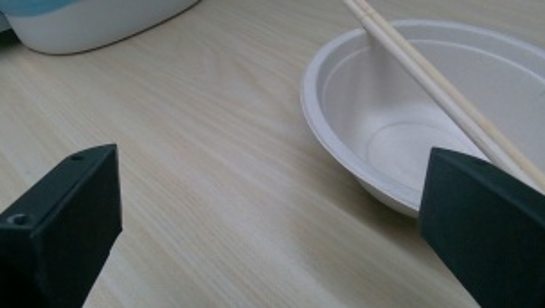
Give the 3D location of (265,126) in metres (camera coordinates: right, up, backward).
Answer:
(-0.005, 0.016, -0.228)

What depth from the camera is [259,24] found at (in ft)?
0.999

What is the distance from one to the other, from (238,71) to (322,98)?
0.091m

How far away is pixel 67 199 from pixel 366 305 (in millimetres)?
131

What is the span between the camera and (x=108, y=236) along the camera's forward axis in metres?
0.089

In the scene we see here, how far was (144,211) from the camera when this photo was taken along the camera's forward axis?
186 mm

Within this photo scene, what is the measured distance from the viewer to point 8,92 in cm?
24.1

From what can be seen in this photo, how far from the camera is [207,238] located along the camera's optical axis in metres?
0.178

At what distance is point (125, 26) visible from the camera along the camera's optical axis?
0.276 metres

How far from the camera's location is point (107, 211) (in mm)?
86

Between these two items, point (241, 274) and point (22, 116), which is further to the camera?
point (22, 116)

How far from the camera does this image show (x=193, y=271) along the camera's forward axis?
0.167 metres

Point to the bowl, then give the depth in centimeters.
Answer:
[504,85], 21.5 centimeters

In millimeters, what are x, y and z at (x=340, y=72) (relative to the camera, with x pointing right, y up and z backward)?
(36, 43, -209)

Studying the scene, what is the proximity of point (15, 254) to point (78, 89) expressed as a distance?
0.699 feet

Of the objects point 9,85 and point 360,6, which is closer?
point 360,6

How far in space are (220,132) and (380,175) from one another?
0.340 feet

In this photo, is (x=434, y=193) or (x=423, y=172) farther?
(x=423, y=172)
